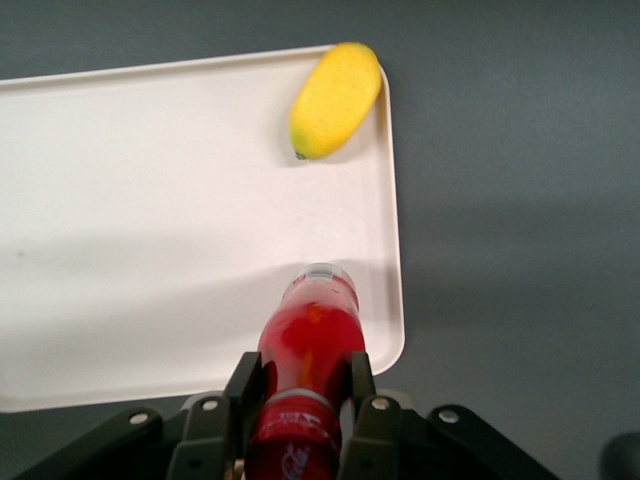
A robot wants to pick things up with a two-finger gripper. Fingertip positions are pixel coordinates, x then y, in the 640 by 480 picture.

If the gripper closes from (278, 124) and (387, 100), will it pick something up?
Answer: Yes

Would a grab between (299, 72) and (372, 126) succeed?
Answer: Yes

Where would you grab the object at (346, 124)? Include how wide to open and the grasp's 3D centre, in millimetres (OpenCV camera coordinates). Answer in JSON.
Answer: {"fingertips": [[291, 82], [369, 134]], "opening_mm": 68, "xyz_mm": [5, -96, 281]}

